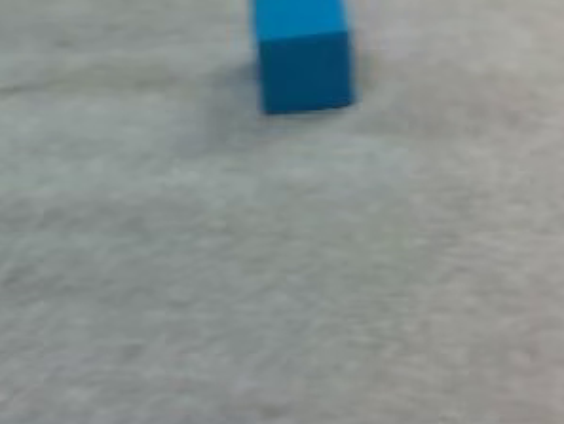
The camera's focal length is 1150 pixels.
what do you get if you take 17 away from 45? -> 45 minus 17 is 28.
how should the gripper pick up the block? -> grip it by two opposite sides
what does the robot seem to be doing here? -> probably approaching a block to pick it up
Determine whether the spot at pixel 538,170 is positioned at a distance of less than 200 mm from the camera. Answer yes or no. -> No.
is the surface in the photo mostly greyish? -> yes, it is
